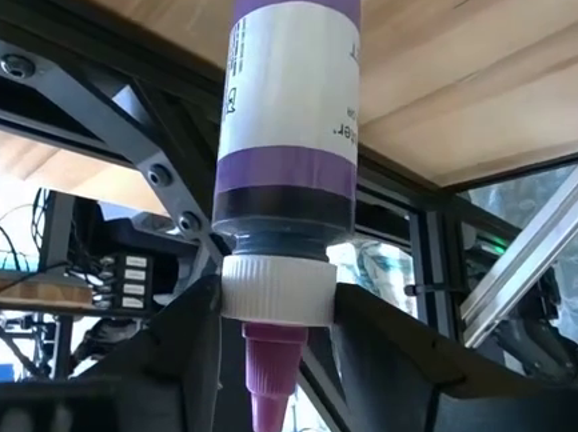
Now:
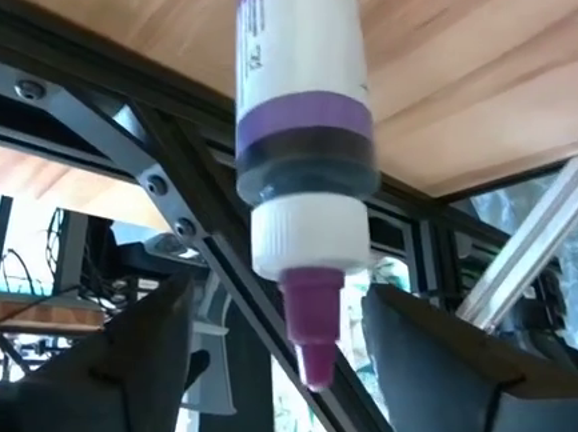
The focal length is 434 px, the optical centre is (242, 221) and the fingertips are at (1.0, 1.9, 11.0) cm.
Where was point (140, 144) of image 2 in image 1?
[143, 130]
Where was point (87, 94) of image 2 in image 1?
[83, 71]
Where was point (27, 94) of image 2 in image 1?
[14, 70]
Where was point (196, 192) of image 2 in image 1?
[204, 184]
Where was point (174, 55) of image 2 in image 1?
[181, 29]
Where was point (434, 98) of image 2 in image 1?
[458, 85]
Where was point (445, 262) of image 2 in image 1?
[451, 254]
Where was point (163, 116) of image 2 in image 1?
[168, 98]
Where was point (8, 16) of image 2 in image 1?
out of view
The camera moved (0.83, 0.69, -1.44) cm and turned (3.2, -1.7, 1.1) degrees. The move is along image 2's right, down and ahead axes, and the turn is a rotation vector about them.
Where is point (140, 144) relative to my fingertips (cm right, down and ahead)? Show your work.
Match in image 1: (143, 130)
Lens distortion: small
Corrected for the turn = (143, 130) rotated by (-3.2, 1.7, -1.1) degrees = (156, 157)
Shift in x = 156 - 140 = 16 px
Pixels from centre = 156 - 242 = -86 px
Depth = (focal length * move right - pixels from centre * move ahead) / shift = (434 * 0.83 - (-86) * (-1.44)) / 16 = (360.22 - 123.84) / 16 = 236.38 / 16 = 14.8 cm
Right of the camera = (x - centre x) * depth / focal length = (140 - 242) * 14.8 / 434 = -3.5 cm
Down from the camera = (y - centre y) * depth / focal length = (144 - 221) * 14.8 / 434 = -2.6 cm
From the fingertips = (right, down, depth) - fingertips = (-3.5, -2.6, 14.8) - (1.0, 1.9, 11.0) = (-4.5, -4.5, 3.8) cm
Is that point where the fingertips would close? no
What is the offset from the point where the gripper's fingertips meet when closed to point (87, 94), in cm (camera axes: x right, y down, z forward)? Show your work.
Match in image 1: (83, 71)
Lens distortion: small
Corrected for the turn = (83, 71) rotated by (-3.2, 1.7, -1.1) degrees = (97, 102)
Shift in x = 97 - 87 = 10 px
Pixels from centre = 97 - 242 = -145 px
Depth = (focal length * move right - pixels from centre * move ahead) / shift = (434 * 0.83 - (-145) * (-1.44)) / 10 = (360.22 - 208.8) / 10 = 151.42 / 10 = 15.1 cm
Right of the camera = (x - centre x) * depth / focal length = (87 - 242) * 15.1 / 434 = -5.4 cm
Down from the camera = (y - centre y) * depth / focal length = (94 - 221) * 15.1 / 434 = -4.4 cm
From the fingertips = (right, down, depth) - fingertips = (-5.4, -4.4, 15.1) - (1.0, 1.9, 11.0) = (-6.4, -6.3, 4.1) cm
Is that point where the fingertips would close? no
